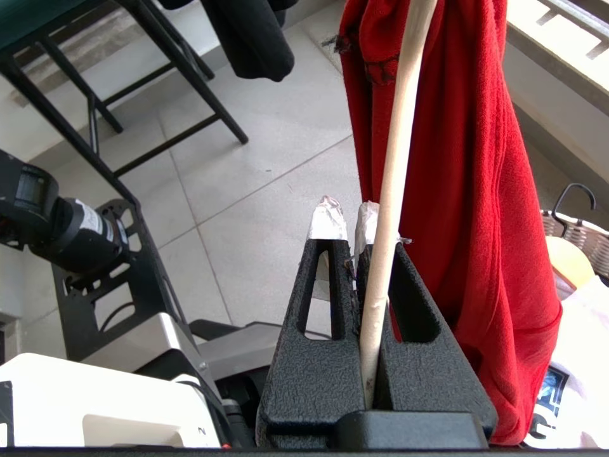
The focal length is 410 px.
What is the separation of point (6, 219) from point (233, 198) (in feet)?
2.554

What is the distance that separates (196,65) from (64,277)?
102.9cm

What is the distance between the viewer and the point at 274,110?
1.339 metres

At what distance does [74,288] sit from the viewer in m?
0.591

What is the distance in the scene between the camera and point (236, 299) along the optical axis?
1077 millimetres

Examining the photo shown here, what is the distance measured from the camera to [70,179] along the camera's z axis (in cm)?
155.2

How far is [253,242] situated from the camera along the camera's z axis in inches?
44.75

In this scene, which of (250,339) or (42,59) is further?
(42,59)

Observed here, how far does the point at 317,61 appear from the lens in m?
1.375

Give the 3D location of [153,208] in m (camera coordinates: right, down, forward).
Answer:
(-0.484, -0.064, 1.335)

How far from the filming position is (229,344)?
0.740m

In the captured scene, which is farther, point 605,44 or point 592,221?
point 592,221

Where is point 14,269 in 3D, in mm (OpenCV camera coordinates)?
(-943, 134, 1359)

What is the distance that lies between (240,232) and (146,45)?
771mm

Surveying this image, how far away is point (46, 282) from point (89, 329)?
93.9 centimetres

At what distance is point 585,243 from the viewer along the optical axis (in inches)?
21.58

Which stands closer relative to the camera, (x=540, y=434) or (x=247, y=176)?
(x=540, y=434)

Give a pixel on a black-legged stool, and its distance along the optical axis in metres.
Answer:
[66,65], 1.309 metres
